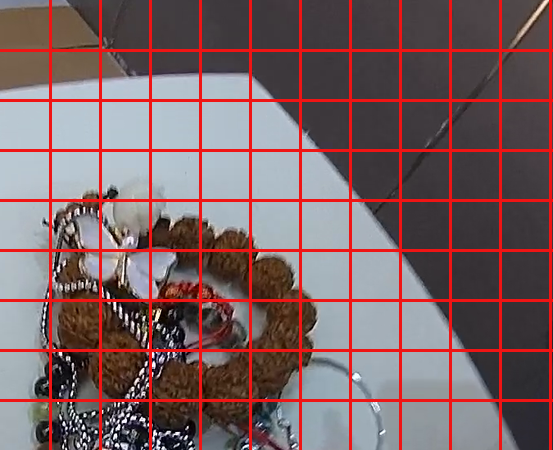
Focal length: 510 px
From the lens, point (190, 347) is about 170 mm away.
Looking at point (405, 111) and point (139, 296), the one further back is point (405, 111).
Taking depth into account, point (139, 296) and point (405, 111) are 575 mm apart.
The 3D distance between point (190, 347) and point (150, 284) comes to 29 mm.
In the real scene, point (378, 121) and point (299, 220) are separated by 474 mm, point to point.
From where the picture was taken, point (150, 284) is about 156 mm away.
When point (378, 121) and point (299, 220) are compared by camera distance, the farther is point (378, 121).
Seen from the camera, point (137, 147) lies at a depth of 231 mm.
